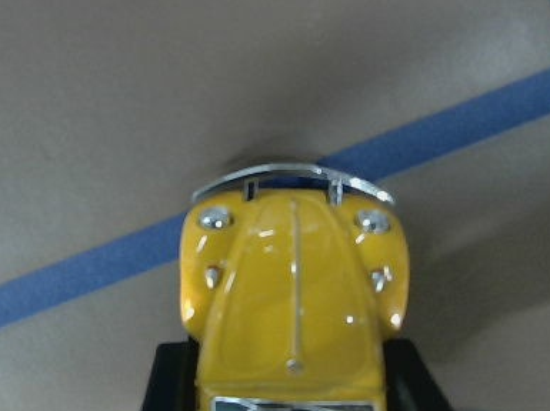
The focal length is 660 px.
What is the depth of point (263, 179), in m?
0.160
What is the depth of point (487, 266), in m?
0.166
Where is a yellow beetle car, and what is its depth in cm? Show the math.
Position in the image: (295, 251)
Edge pixels: (185, 324), (400, 324)
Span in pixels = 400 - 185 = 215 px
Physical span ≈ 4.7 cm
Depth = focal length × physical span / span in pixels = 660 × 4.7 / 215 = 14.4 cm
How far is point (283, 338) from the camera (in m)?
0.128
